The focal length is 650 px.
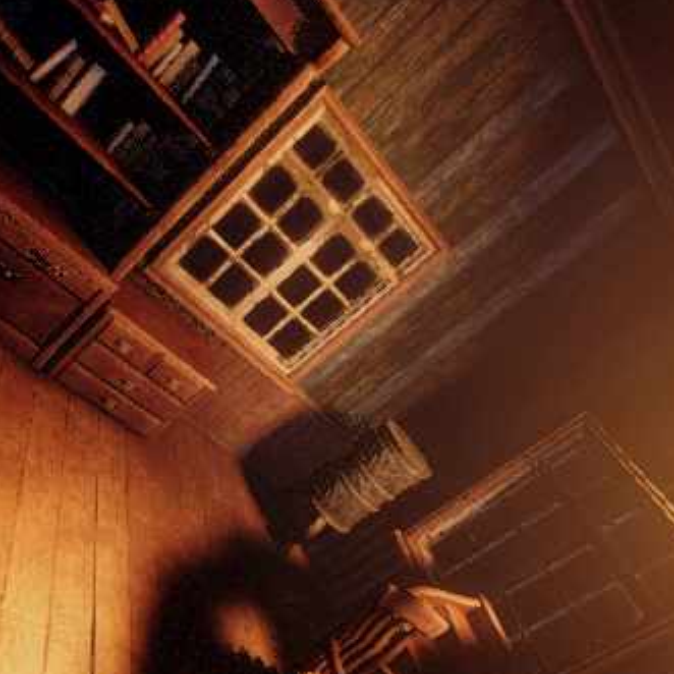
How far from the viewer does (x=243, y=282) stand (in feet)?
35.8

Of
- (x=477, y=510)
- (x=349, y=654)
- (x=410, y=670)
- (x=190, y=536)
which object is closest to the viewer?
(x=349, y=654)

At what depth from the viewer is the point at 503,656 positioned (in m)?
3.99

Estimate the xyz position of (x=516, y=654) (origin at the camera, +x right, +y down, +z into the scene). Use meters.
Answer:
(3.15, 5.66, 11.32)

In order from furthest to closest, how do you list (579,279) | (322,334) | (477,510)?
(579,279) → (322,334) → (477,510)

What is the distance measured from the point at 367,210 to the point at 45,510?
6.59m

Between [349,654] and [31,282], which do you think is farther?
[31,282]

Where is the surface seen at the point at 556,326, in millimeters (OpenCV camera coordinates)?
(1729, -23, 5653)

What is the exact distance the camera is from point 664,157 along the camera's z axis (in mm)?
5244

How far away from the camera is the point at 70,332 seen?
4012 mm

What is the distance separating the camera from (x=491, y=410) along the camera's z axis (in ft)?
18.0

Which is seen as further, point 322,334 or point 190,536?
point 322,334

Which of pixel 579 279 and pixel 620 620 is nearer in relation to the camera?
pixel 579 279

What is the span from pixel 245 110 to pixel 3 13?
1.41m

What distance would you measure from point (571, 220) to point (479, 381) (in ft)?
4.56

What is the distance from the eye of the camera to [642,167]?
17.2ft

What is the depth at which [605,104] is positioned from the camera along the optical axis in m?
4.96

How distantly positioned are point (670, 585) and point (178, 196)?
12476 mm

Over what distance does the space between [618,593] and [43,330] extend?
471 inches

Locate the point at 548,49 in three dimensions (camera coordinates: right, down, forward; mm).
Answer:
(1278, -1740, 4699)

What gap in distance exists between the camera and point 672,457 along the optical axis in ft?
14.4

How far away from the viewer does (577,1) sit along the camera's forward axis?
4.54m

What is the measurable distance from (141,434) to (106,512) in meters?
0.99
